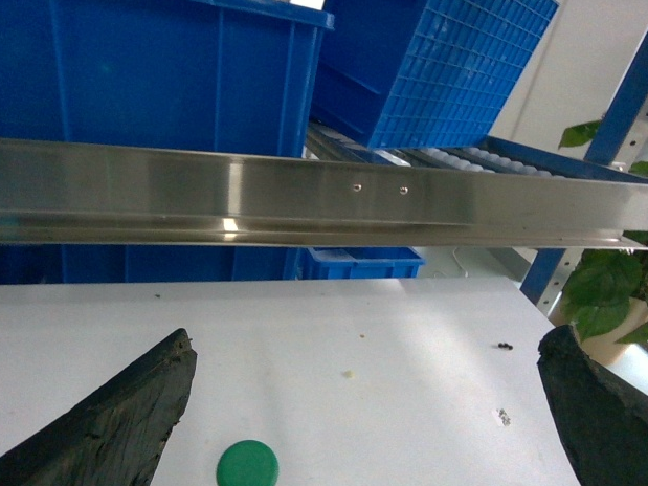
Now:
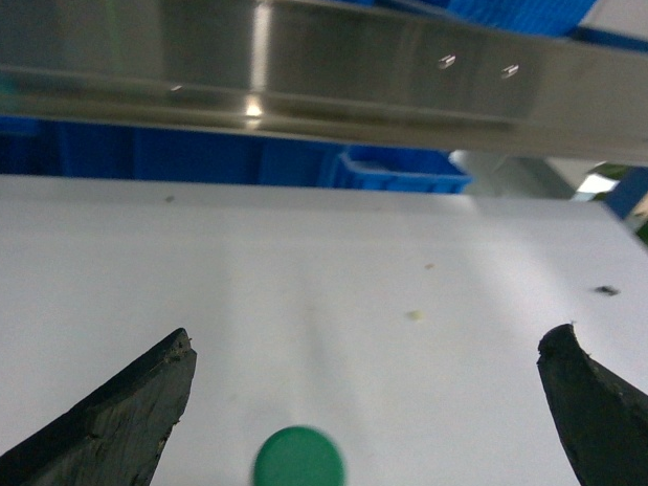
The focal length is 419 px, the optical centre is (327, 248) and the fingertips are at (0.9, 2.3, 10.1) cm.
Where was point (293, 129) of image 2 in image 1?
[253, 239]
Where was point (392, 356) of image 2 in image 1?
[327, 406]
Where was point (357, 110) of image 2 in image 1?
[299, 223]
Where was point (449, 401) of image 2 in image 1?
[371, 437]
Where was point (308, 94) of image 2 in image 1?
[261, 215]
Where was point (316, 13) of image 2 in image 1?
[263, 163]
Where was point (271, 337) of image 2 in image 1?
[234, 396]
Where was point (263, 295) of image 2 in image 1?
[229, 365]
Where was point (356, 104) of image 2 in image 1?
[297, 219]
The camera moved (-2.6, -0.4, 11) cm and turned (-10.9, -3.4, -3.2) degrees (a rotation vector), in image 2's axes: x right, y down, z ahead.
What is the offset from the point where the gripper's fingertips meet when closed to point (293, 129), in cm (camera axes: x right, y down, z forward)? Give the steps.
Same point in image 1: (253, 239)
Lens distortion: small
Without the rotation = (253, 239) rotated by (10.9, 3.4, 3.2) degrees = (280, 155)
Disparity in y = 155 - 129 = 26 px
Pixels from centre = 155 - 248 = -93 px
Depth = (focal length * move down - pixels from centre * move ahead) / disparity = (419 * (-0.4) - (-93) * 11) / 26 = (-167.6 - (-1023)) / 26 = 855.4 / 26 = 32.9 cm
Right of the camera = (x - centre x) * depth / focal length = (293 - 327) * 32.9 / 419 = -2.7 cm
Down from the camera = (y - centre y) * depth / focal length = (129 - 248) * 32.9 / 419 = -9.3 cm
Offset = (right, down, depth) - fingertips = (-2.7, -9.3, 32.9) - (0.9, 2.3, 10.1) = (-3.6, -11.6, 22.8) cm
Would closing now pinch that exact spot? no
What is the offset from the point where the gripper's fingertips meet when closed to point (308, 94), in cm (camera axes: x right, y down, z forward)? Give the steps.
Same point in image 1: (261, 215)
Lens distortion: small
Without the rotation = (261, 215) rotated by (10.9, 3.4, 3.2) degrees = (289, 130)
Disparity in y = 130 - 94 = 36 px
Pixels from centre = 130 - 248 = -118 px
Depth = (focal length * move down - pixels from centre * move ahead) / disparity = (419 * (-0.4) - (-118) * 11) / 36 = (-167.6 - (-1298)) / 36 = 1130.4 / 36 = 31.4 cm
Right of the camera = (x - centre x) * depth / focal length = (308 - 327) * 31.4 / 419 = -1.4 cm
Down from the camera = (y - centre y) * depth / focal length = (94 - 248) * 31.4 / 419 = -11.5 cm
Offset = (right, down, depth) - fingertips = (-1.4, -11.5, 31.4) - (0.9, 2.3, 10.1) = (-2.3, -13.8, 21.3) cm
Would closing now pinch that exact spot? no
